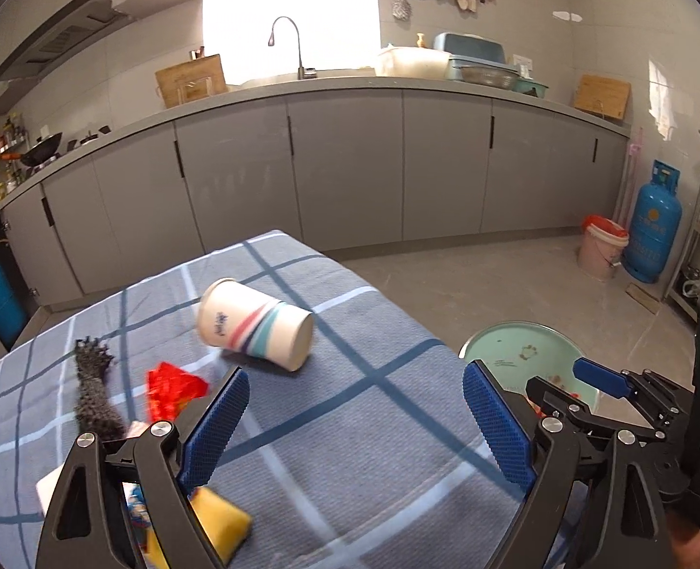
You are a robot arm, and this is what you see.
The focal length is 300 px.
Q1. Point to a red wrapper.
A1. (174, 387)

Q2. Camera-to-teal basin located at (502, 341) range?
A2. 42.9 centimetres

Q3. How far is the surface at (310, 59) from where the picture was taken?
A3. 121.5 centimetres

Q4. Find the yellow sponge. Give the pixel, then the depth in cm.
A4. (222, 520), 11.8 centimetres

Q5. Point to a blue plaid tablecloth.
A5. (357, 452)

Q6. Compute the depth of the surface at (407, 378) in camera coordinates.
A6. 23.1 centimetres

